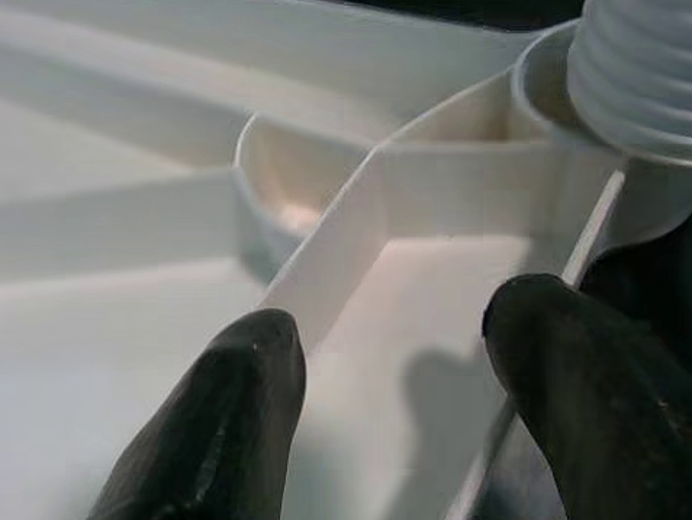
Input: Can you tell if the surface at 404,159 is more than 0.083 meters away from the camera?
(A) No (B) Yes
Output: B
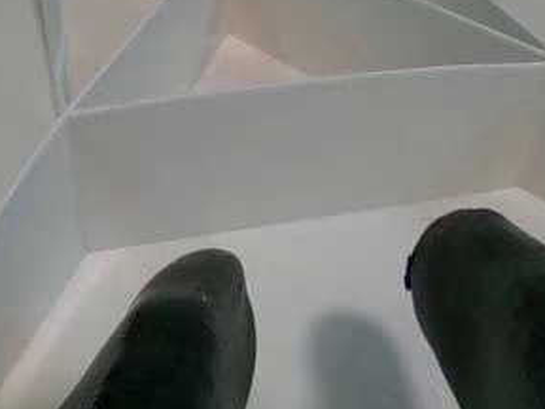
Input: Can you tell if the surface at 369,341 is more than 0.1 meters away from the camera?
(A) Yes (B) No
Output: A
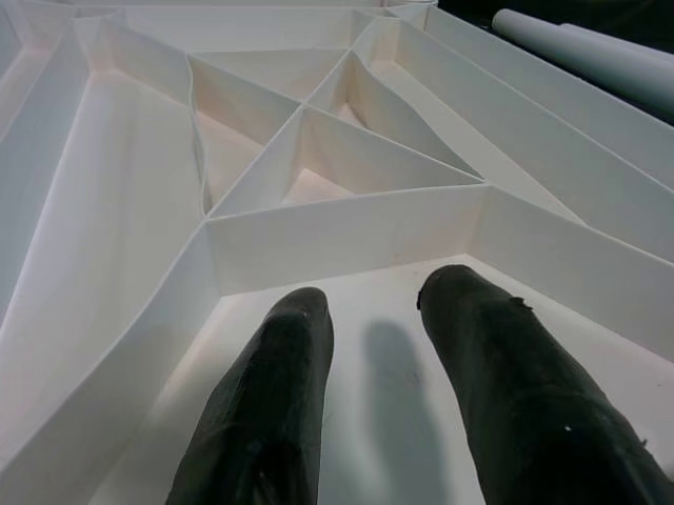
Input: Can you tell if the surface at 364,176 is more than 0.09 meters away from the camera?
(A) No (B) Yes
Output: B
